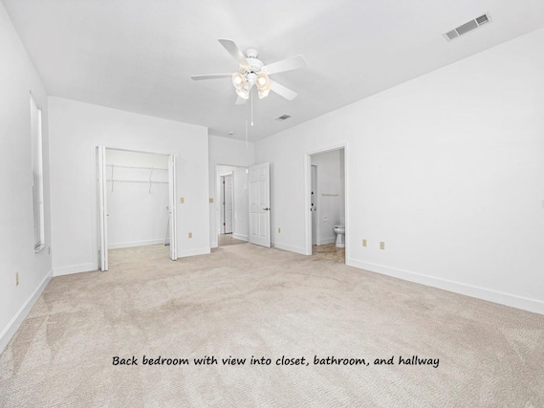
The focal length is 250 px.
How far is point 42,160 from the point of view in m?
3.51

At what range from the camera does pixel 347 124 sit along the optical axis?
4.18 m

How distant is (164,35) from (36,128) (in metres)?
2.40

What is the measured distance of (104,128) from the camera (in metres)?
4.30

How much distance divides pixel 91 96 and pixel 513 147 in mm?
5426

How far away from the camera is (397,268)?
11.5ft

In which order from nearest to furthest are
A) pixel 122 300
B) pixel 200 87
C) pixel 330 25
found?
pixel 330 25, pixel 122 300, pixel 200 87

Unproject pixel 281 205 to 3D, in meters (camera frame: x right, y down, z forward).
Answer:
(0.23, 0.04, 5.70)

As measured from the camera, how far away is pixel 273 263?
4406 mm

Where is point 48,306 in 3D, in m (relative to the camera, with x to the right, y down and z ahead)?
(-2.34, 1.07, 2.71)

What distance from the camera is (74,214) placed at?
4.04m

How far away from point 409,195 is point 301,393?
2.86 m

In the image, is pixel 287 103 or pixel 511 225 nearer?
pixel 511 225

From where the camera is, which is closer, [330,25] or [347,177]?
[330,25]

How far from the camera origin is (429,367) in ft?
5.33

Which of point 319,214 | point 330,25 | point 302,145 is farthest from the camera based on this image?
point 319,214

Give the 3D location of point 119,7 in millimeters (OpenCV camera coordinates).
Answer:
(-1240, -1602, 2087)

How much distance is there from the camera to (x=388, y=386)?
1465 millimetres

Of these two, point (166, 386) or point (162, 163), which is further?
point (162, 163)

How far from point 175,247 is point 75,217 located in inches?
63.2

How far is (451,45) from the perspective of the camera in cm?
255

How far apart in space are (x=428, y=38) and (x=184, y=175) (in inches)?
172

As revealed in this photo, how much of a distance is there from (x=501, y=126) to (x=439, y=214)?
1.11m
